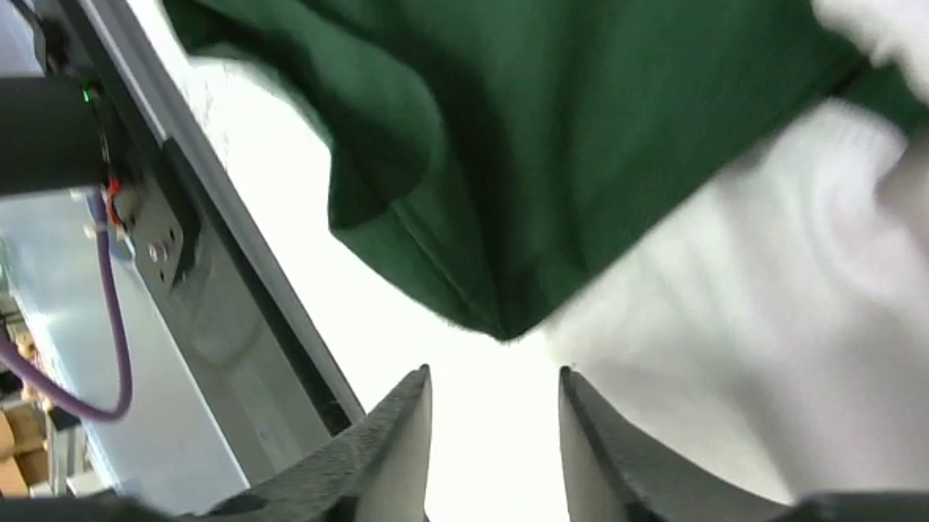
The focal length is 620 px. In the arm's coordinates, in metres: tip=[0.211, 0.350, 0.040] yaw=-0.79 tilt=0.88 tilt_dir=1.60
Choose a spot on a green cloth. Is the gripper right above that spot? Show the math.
Green cloth: pixel (521, 87)
Going straight down, the gripper lands at: (567, 350)
Error right in the picture ≈ -0.002 m
Error up in the picture ≈ 0.069 m
Picture right, in the arm's axes = (cos(yaw), sin(yaw)) = (cos(-0.79), sin(-0.79)) = (0.704, -0.710)
Picture up, in the arm's axes = (-sin(yaw), cos(yaw)) = (0.710, 0.704)
Move = error right × picture right + error up × picture up = -0.002 × (0.704, -0.710) + 0.069 × (0.710, 0.704) = (0.048, 0.050) m
Goal = tip + move = (0.211, 0.350) + (0.048, 0.050) = (0.259, 0.400) m
Length of the move = √(0.048² + 0.050²) = 0.069 m
Lined up (within 0.02 m)? 0.069 ≥ 0.02, so no
